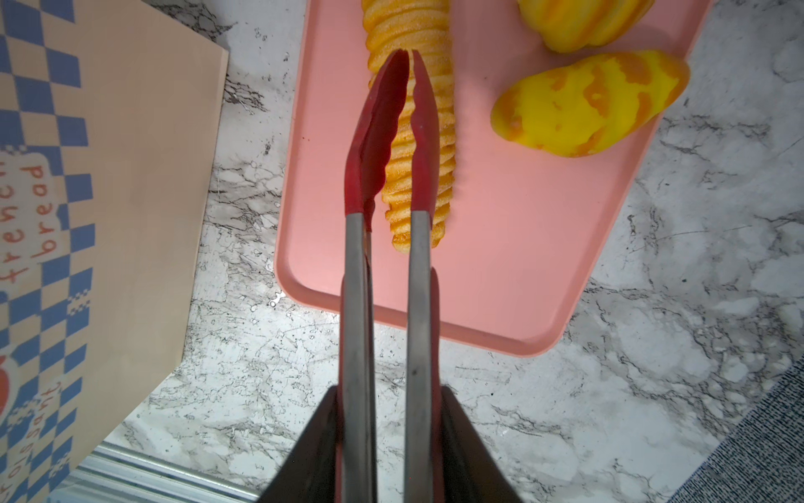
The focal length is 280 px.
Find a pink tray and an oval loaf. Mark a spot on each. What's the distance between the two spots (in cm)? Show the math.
Pink tray: pixel (522, 260), depth ~ 25.1 cm
Oval loaf: pixel (587, 103), depth ~ 18.3 cm
Difference in the image plane ~ 10.1 cm
Depth difference = 25.1 - 18.3 = 6.8 cm
Straight-line distance = sqrt(difference in the image plane**2 + depth difference**2) = sqrt(10.1**2 + 6.8**2) = 12.2 cm
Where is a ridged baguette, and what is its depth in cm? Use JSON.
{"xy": [407, 26], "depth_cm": 18.1}
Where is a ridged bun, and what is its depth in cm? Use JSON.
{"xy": [583, 17], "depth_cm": 17.2}
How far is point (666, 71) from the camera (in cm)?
18.3
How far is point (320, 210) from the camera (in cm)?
24.0
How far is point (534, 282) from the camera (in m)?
0.257
